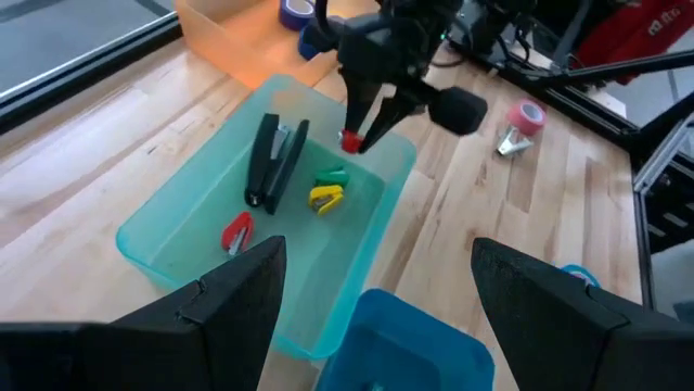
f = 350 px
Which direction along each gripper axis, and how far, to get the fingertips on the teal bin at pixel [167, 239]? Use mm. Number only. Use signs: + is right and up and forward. -183, -94, 202
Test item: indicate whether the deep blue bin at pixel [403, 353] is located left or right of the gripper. right
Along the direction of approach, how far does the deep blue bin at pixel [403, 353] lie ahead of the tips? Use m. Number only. 0.174
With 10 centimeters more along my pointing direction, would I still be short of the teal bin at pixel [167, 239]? yes
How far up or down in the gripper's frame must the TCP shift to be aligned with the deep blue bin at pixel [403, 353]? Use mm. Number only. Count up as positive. -203
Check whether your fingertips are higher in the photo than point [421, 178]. no
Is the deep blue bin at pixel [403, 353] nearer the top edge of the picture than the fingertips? no
